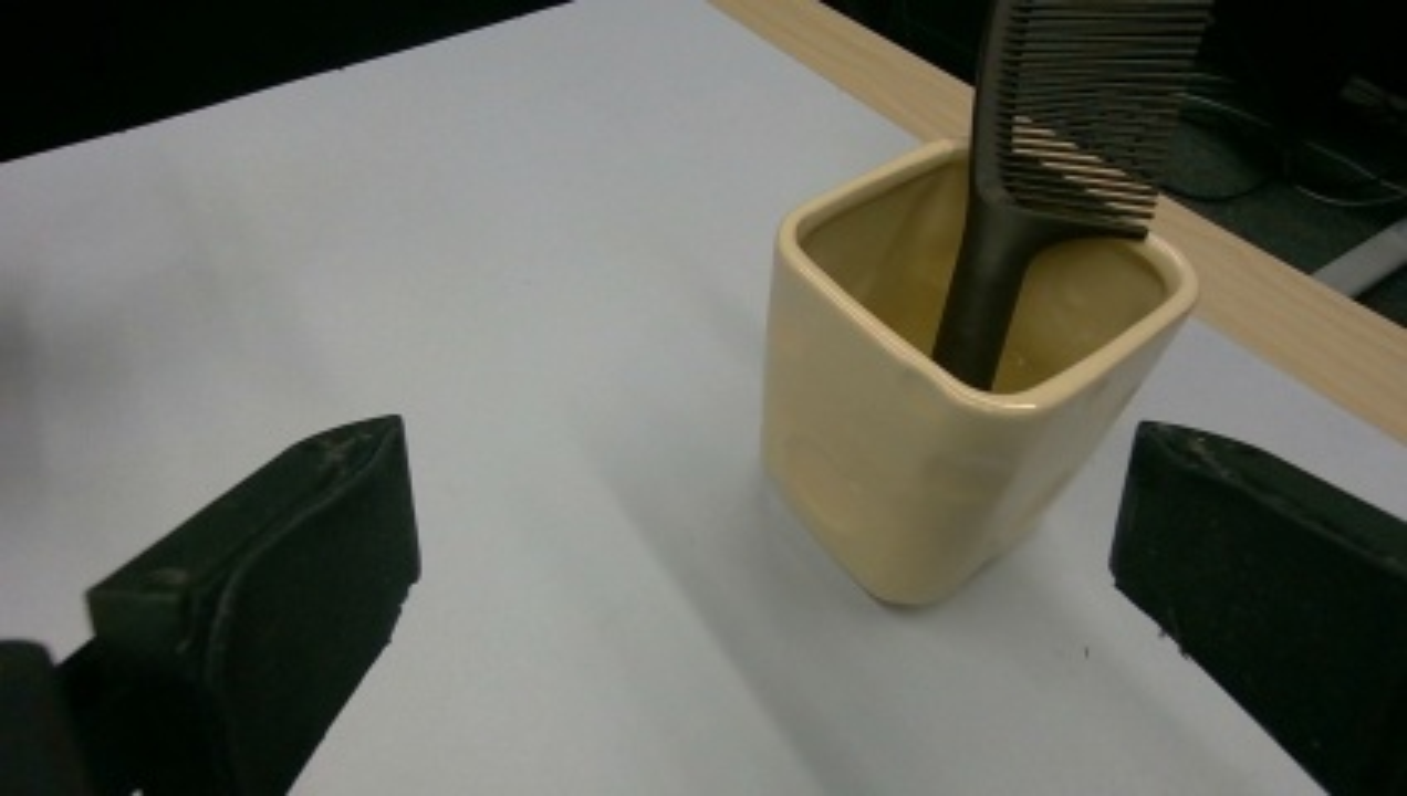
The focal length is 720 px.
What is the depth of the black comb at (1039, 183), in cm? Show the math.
Physical size ≈ 4.6 cm
Opposite edges: (969, 169), (1154, 206)
Apparent size = √((1154 - 969)² + (206 - 169)²) = 189 px
Depth = focal length × physical size / apparent size = 720 × 4.6 / 189 = 17.5 cm
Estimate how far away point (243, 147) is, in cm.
40.5
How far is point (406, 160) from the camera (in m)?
0.394
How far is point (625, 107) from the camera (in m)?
0.423
